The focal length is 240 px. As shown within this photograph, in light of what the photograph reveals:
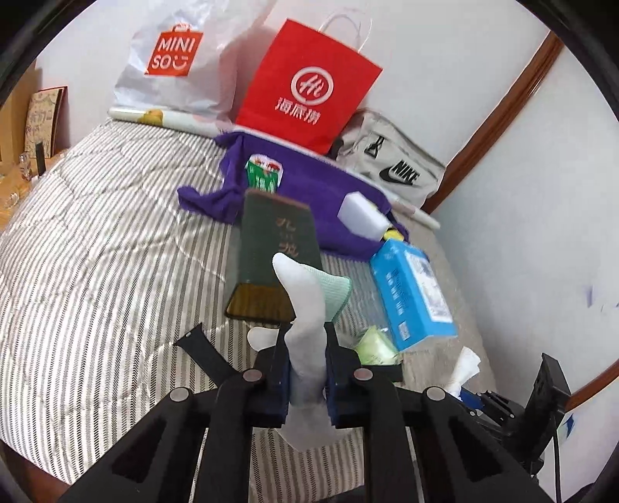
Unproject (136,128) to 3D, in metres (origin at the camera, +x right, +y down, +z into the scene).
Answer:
(-0.301, -0.249, 0.287)

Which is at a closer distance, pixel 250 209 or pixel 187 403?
pixel 187 403

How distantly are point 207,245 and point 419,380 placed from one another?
0.319 meters

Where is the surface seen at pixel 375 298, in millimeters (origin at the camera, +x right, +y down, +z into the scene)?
(100, 43, 327)

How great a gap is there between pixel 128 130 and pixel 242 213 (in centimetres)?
31.9

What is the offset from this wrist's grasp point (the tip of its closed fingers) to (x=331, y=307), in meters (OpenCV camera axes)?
(0.017, -0.010, 0.021)

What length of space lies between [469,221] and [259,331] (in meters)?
0.798

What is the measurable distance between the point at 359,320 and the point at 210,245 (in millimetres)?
197

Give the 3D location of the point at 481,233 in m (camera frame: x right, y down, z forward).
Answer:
(0.580, -0.115, 0.618)

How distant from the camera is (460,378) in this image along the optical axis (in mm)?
225

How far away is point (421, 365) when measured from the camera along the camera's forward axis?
0.962 ft

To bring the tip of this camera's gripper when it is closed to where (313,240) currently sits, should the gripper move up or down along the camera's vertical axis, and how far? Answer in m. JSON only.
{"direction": "up", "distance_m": 0.062}

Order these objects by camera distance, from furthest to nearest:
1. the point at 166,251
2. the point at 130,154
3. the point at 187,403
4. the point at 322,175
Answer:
1. the point at 322,175
2. the point at 130,154
3. the point at 166,251
4. the point at 187,403

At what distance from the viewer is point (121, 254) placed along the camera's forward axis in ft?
0.593

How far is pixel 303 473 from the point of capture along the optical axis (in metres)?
0.146

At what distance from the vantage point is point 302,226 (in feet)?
0.761

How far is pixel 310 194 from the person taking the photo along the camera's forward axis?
0.398 meters

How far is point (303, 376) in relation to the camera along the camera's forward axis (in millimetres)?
83

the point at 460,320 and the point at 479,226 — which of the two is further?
the point at 479,226

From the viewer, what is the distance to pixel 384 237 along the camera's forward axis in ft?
1.262

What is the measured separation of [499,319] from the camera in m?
0.532

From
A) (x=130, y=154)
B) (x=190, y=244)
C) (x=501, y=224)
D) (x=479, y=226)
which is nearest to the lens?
(x=190, y=244)

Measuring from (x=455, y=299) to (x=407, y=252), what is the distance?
0.280 m

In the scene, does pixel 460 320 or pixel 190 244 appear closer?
pixel 190 244

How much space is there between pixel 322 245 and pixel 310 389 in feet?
0.801

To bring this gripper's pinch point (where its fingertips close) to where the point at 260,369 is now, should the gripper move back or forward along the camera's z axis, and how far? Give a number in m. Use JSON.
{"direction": "back", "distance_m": 0.048}

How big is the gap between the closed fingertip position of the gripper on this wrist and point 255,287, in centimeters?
5.8
